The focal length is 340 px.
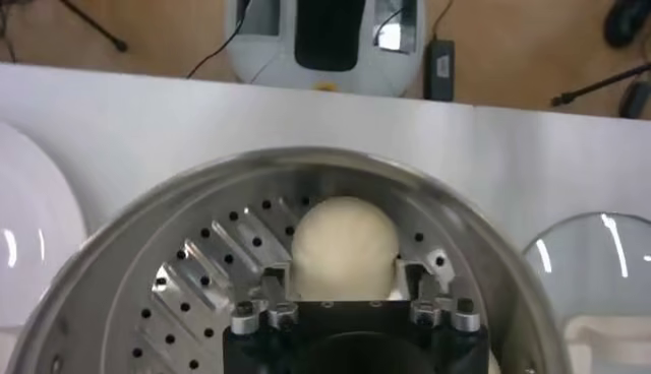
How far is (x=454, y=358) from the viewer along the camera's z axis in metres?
0.132

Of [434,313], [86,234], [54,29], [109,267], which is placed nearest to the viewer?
[434,313]

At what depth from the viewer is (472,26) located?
47.04 inches

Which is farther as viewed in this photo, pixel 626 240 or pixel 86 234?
pixel 626 240

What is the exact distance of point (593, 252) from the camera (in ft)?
1.324

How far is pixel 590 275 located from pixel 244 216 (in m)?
0.416

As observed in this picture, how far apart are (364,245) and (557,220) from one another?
1.016ft

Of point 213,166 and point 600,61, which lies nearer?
point 213,166

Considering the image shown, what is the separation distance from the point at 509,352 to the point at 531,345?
1.03 inches

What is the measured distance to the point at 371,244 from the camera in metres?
0.227

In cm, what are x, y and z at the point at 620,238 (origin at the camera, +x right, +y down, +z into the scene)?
(35.6, 5.8, 40.8)

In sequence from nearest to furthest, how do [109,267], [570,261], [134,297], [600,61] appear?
[109,267], [134,297], [570,261], [600,61]

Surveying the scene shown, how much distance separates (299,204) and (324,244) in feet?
0.113

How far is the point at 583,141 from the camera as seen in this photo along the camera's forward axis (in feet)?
1.363

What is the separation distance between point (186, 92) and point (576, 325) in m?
0.525

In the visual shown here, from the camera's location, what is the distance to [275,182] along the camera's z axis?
0.769 ft

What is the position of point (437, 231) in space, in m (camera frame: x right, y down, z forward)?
(0.079, 0.029, 0.245)

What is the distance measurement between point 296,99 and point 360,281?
24.1 cm

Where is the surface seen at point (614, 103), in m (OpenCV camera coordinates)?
(1.058, -0.325, 1.238)

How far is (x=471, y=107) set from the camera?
0.404 meters

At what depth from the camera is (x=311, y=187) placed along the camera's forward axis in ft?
0.783

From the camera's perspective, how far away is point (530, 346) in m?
0.205

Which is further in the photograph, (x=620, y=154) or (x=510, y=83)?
(x=510, y=83)
